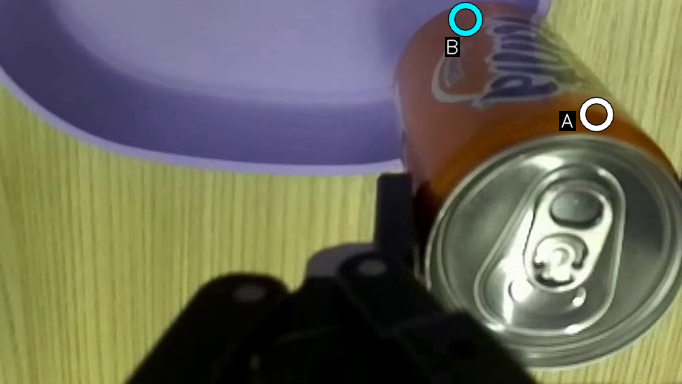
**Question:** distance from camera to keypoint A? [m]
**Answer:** The depth is 0.150 m.

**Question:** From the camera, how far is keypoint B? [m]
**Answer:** Somewhere near 0.221 m.

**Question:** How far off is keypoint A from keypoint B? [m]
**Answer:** The distance is about 0.080 m.

